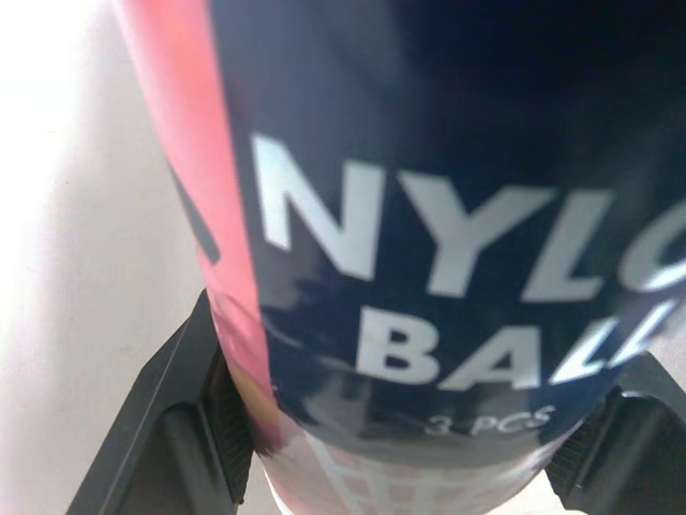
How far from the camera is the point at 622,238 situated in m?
0.042

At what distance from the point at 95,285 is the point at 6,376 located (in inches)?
1.51

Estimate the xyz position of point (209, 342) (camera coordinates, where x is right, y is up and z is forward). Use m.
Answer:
(-0.020, -0.013, 0.063)

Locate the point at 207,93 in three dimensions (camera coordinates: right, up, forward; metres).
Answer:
(-0.014, 0.016, 0.042)

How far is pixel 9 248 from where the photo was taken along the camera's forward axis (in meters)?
0.142

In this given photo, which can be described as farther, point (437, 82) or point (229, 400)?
point (229, 400)

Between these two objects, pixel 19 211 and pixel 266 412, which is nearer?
pixel 266 412

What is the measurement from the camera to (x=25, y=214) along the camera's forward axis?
0.474 ft

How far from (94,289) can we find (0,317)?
34 millimetres

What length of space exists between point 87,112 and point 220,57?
5.60 inches

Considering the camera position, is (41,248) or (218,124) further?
(41,248)

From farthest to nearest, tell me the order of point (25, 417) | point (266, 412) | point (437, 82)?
point (25, 417) > point (266, 412) > point (437, 82)

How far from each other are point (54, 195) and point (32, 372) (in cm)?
5.9

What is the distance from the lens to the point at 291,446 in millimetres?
61

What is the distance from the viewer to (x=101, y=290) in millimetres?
131

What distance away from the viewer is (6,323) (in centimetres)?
13.4

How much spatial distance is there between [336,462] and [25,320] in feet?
0.415

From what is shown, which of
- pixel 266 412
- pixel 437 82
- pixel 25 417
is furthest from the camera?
pixel 25 417

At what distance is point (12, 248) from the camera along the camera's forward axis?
142 millimetres

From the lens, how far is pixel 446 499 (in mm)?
61

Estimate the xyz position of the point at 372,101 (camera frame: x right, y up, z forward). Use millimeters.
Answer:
(2, 14, 37)

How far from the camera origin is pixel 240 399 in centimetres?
6.5

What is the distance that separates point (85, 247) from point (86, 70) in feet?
0.230
